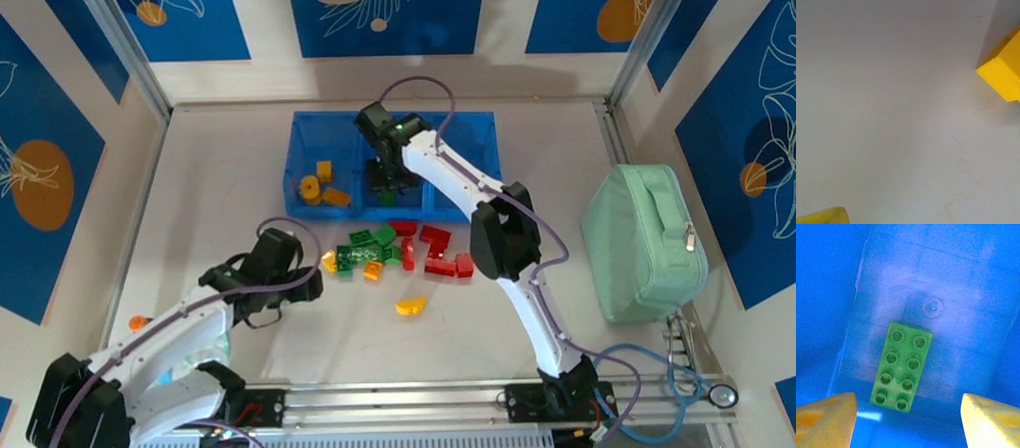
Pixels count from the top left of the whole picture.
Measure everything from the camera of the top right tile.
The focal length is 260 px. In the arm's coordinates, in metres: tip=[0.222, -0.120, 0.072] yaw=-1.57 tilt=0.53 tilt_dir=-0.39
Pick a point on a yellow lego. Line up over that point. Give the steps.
Yellow lego: pixel (1015, 67)
Going straight down, the gripper lands at: (915, 188)
Offset right in the image ≈ 0.046 m
Offset up in the image ≈ 0.064 m
Image right, in the arm's axes = (cos(yaw), sin(yaw)) = (cos(-1.57), sin(-1.57)) = (0.001, -1.000)
Image up, in the arm's axes = (-sin(yaw), cos(yaw)) = (1.000, 0.001)
Move = offset right × image right + offset up × image up = 0.046 × (0.001, -1.000) + 0.064 × (1.000, 0.001) = (0.064, -0.046) m
New position = tip + move = (0.222, -0.120) + (0.064, -0.046) = (0.286, -0.166) m
Distance to move = √(0.064² + (-0.046)²) = 0.079 m
Lined up before moving (within 0.02 m)? 0.079 ≥ 0.02, so no
